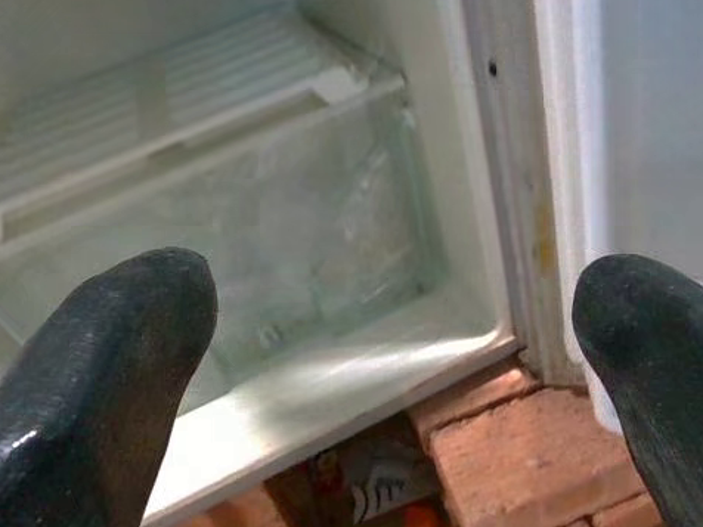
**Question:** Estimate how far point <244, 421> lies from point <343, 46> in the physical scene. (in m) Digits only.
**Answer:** 0.336

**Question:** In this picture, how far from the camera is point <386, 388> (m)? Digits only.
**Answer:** 0.527

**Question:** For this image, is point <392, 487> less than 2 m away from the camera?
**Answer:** Yes

